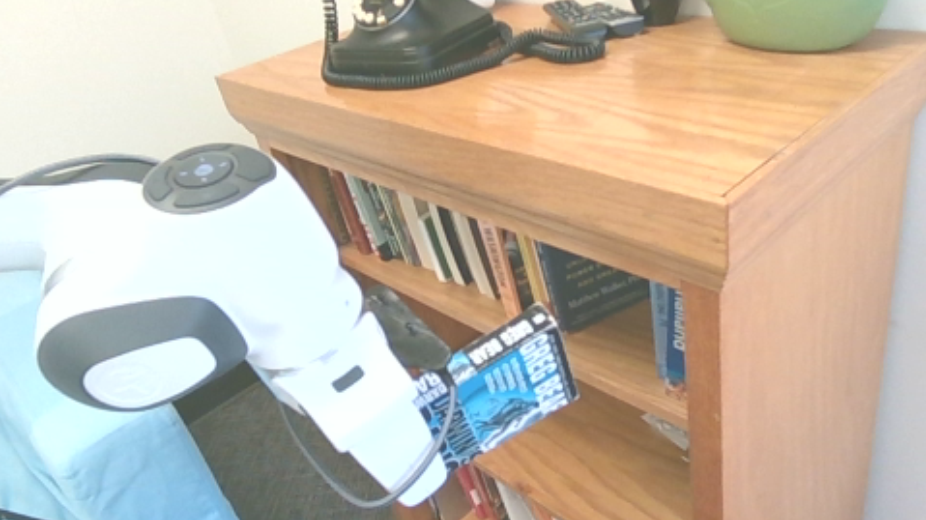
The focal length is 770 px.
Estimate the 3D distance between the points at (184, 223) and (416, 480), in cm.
22.7
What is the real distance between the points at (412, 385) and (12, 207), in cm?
27.3
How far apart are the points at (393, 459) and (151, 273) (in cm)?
18.8
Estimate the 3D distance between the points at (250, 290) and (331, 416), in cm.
9.7
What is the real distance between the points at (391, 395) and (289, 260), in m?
0.110
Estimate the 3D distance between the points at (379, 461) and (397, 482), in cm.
2.3
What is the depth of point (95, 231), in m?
0.461
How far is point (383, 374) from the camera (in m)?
0.497
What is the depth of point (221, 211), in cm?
41.2
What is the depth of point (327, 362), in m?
0.496
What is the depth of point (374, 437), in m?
0.498
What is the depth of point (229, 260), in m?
0.426
